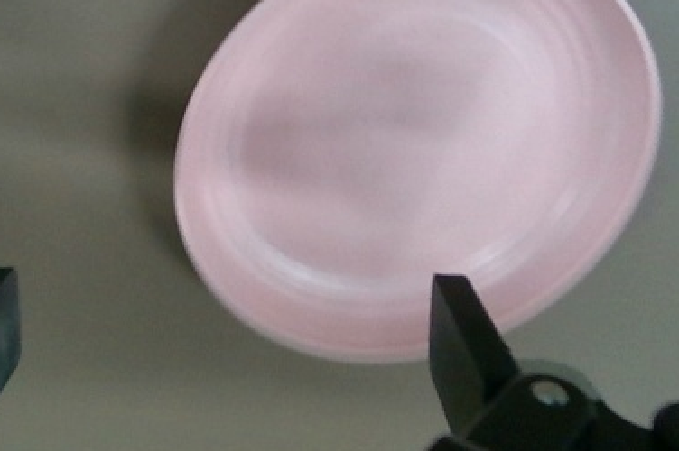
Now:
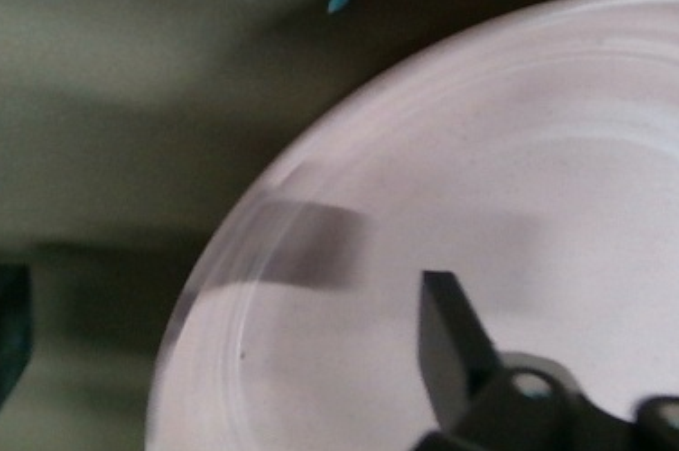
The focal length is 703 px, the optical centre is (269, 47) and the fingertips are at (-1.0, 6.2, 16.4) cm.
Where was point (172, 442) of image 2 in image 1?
[190, 203]
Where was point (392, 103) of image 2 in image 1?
out of view
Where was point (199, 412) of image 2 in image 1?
[204, 183]
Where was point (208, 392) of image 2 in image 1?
[208, 167]
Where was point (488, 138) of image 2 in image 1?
[366, 15]
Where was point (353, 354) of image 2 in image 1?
[292, 150]
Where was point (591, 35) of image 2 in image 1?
out of view
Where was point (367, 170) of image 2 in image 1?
[293, 35]
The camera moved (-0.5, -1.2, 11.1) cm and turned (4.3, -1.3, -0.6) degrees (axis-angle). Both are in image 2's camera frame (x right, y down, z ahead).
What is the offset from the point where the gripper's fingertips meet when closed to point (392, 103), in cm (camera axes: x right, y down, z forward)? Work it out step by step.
In image 1: out of view, so can't triangulate
Depth ≈ 14.5 cm
Right of the camera = (x − centre x) × depth / focal length = (392 − 269) × 14.5 / 703 = 2.5 cm
Down from the camera = (y − centre y) × depth / focal length = (103 − 47) × 14.5 / 703 = 1.2 cm
Offset = (right, down, depth) − fingertips = (2.5, 1.2, 14.5) − (-1.0, 6.2, 16.4) = (3.5, -5.0, -1.9) cm
If I closed now, would that point be between the fingertips? no
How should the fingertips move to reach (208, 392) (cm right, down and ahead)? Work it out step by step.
In image 1: (208, 167)
Lens distortion: small
Corrected for the turn = (208, 167) rotated by (-4.3, 1.3, 0.6) degrees = (222, 221)
Parallax in y = 221 − 392 = -171 px
Pixels from centre = 221 − 47 = 174 px
Depth = (focal length × move down − pixels from centre × move ahead) / parallax = (703 × (-1.2) − 174 × 11.1) / (-171) = (-843.6 − 1931.4) / (-171) = -2775 / (-171) = 16.2 cm
Right of the camera = (x − centre x) × depth / focal length = (208 − 269) × 16.2 / 703 = -1.4 cm
Down from the camera = (y − centre y) × depth / focal length = (392 − 47) × 16.2 / 703 = 8.0 cm
Offset = (right, down, depth) − fingertips = (-1.4, 8.0, 16.2) − (-1.0, 6.2, 16.4) = (-0.4, 1.8, -0.2) cm
If I closed now, would that point be between the fingertips? maybe
